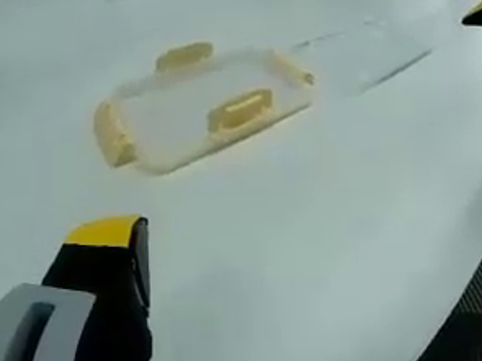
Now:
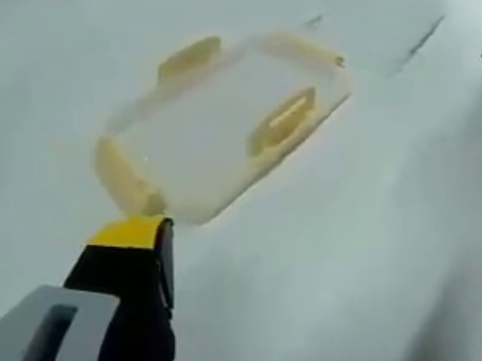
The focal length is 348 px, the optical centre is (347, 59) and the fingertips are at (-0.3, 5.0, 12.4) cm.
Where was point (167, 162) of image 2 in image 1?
[147, 127]
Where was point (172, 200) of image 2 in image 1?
[141, 153]
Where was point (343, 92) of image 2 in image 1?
[304, 101]
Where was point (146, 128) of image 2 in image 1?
[137, 101]
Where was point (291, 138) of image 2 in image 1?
[247, 125]
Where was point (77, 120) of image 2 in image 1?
[86, 88]
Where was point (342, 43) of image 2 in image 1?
[320, 64]
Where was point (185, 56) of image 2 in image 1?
[180, 54]
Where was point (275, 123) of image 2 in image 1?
[231, 109]
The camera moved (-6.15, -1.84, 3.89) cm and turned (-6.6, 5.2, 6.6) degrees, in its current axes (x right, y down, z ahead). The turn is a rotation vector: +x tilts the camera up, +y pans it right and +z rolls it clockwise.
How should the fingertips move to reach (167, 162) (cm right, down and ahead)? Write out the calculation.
Same point in image 1: (147, 127)
Lens distortion: too large to triangulate
Estimated depth ≈ 19.4 cm
Right of the camera ≈ -11.5 cm
Down from the camera ≈ 6.6 cm
Offset = (right, down, depth) - fingertips = (-11.5, 6.6, 19.4) - (-0.3, 5.0, 12.4) = (-11.2, 1.6, 7.0) cm
Between the fingers? no
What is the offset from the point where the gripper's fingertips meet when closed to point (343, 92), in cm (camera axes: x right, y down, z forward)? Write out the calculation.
Same point in image 1: (304, 101)
Lens distortion: small
Without the rotation = (304, 101) rotated by (6.6, -5.2, -6.6) degrees = (275, 68)
Parallax in x = 275 - 343 = -68 px
Pixels from centre = 275 - 347 = -72 px
Depth = (focal length · move right - pixels from centre · move ahead) / parallax = (348 · (-6.15) - (-72) · 3.89) / (-68) = (-2140.2 - (-280.08)) / (-68) = -1860.12 / (-68) = 27.4 cm
Right of the camera = (x - centre x) · depth / focal length = (343 - 347) · 27.4 / 348 = -0.3 cm
Down from the camera = (y - centre y) · depth / focal length = (92 - 59) · 27.4 / 348 = 2.6 cm
Offset = (right, down, depth) - fingertips = (-0.3, 2.6, 27.4) - (-0.3, 5.0, 12.4) = (0.0, -2.4, 15.0) cm
Between the fingers? no
